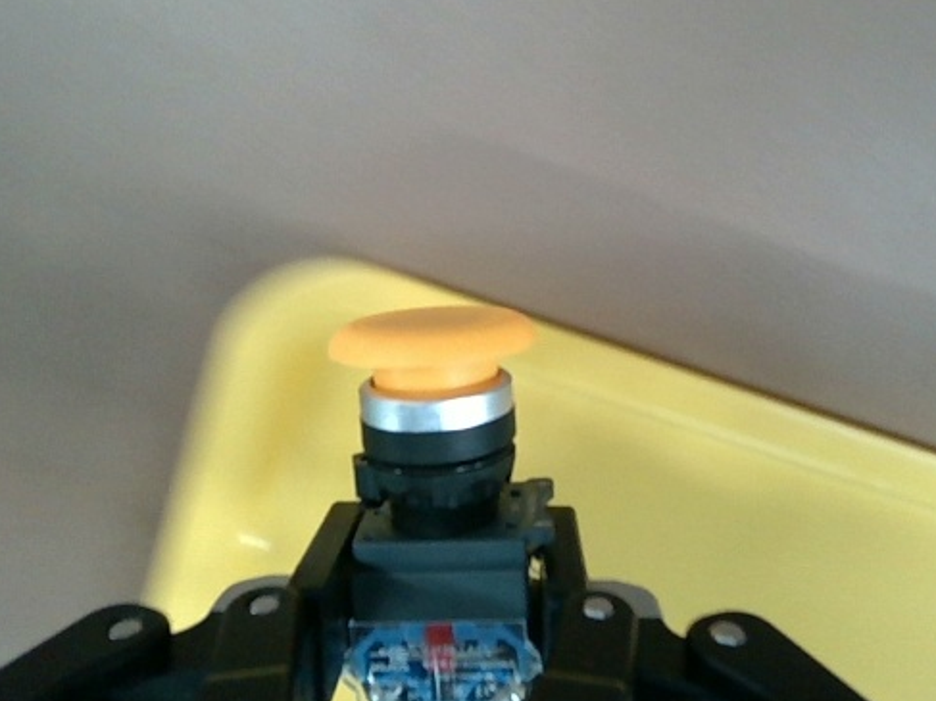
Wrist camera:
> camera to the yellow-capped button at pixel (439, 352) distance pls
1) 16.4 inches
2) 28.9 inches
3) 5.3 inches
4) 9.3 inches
3
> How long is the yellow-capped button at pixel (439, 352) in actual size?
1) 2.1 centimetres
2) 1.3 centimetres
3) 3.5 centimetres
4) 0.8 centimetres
3
